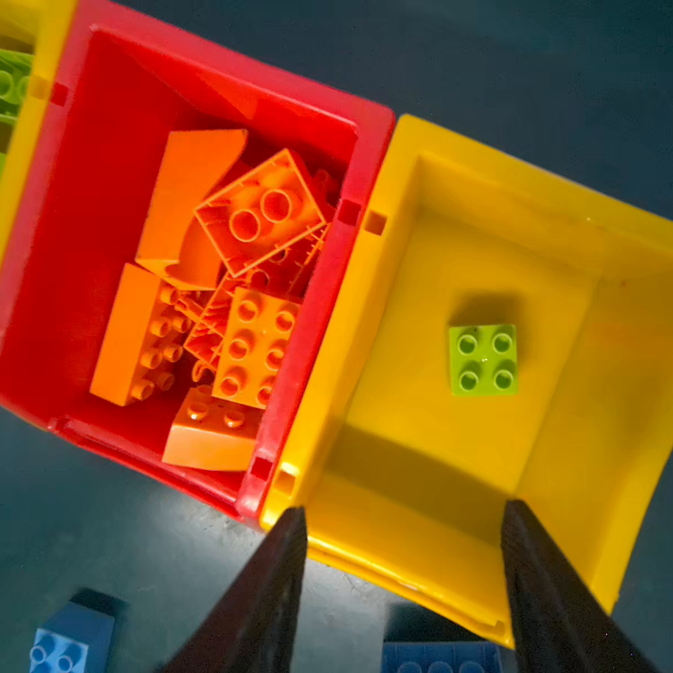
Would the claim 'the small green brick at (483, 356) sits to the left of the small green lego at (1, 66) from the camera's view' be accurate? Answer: no
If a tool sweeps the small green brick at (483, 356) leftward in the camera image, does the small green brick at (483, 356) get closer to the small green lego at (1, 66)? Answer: yes
